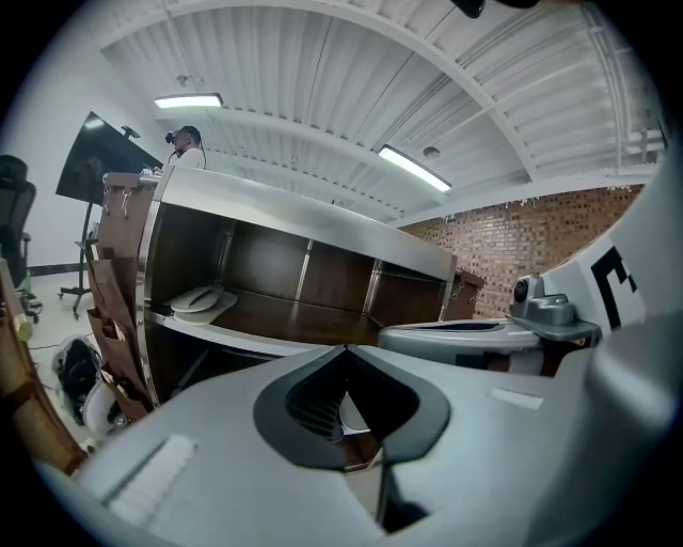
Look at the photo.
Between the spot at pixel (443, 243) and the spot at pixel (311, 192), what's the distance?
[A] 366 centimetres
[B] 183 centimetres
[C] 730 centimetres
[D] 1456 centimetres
[A]
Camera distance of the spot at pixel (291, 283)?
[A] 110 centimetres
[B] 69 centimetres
[B]
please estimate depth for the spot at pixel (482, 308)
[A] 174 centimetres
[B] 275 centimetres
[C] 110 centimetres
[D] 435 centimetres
[A]
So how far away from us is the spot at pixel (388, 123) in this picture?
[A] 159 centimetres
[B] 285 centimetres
[A]
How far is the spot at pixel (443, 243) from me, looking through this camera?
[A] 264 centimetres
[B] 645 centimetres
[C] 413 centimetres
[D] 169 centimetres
[A]
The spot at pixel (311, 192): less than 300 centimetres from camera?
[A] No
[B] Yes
[A]
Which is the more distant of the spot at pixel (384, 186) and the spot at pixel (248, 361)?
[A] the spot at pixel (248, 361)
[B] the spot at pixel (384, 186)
[B]
